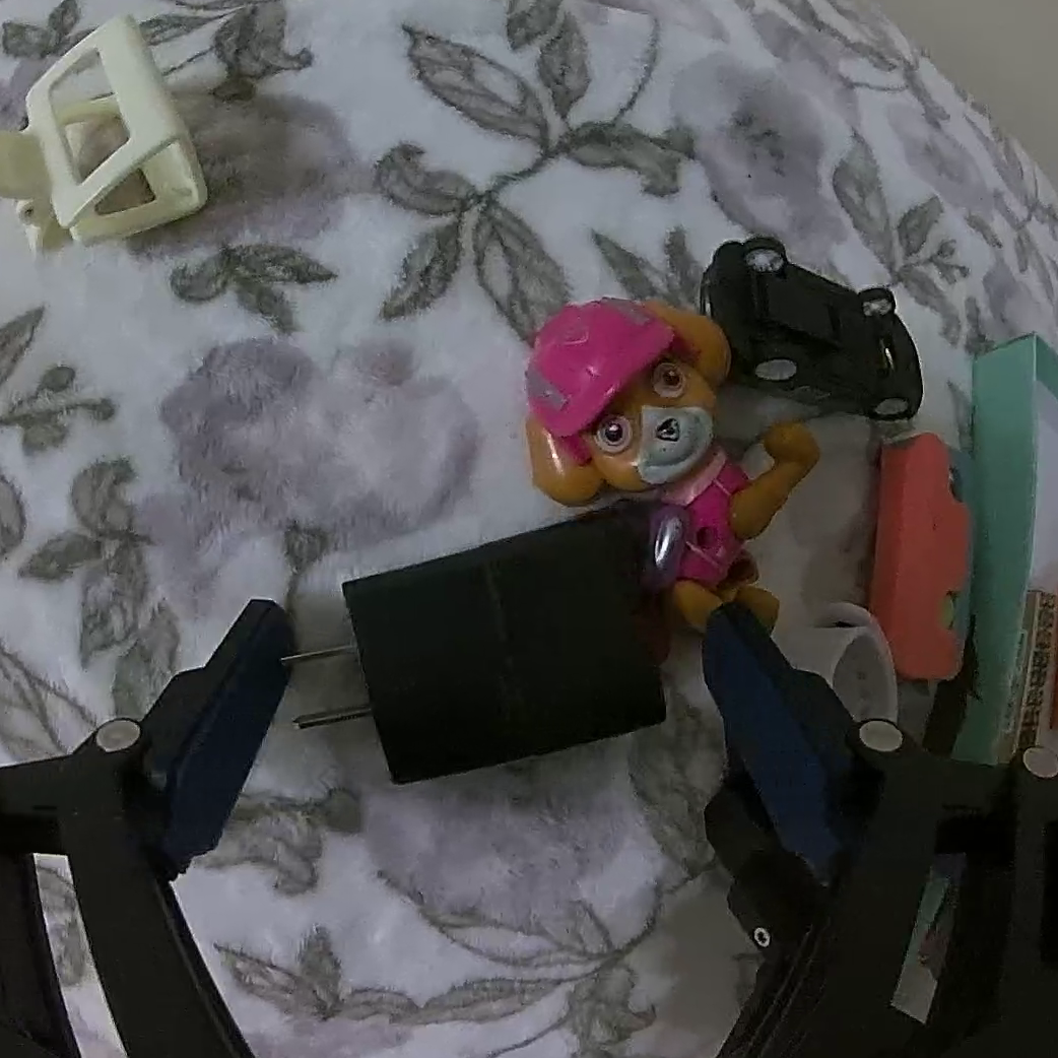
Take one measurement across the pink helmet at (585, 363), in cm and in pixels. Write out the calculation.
Physical size ≈ 2.8 cm
Edge pixels: (539, 421), (634, 304)
Size in the image = √((634 - 539)² + (421 - 304)²) = 151 px
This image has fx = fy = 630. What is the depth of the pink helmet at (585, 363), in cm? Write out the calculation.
Depth = focal length × physical size / size in the image = 630 × 2.8 / 151 = 11.7 cm
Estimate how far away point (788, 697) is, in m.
0.080
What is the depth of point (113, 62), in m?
0.101
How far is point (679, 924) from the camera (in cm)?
12.2
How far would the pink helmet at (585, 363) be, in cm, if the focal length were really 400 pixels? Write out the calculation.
Depth = focal length × physical size / size in the image = 400 × 2.8 / 151 = 7.4 cm
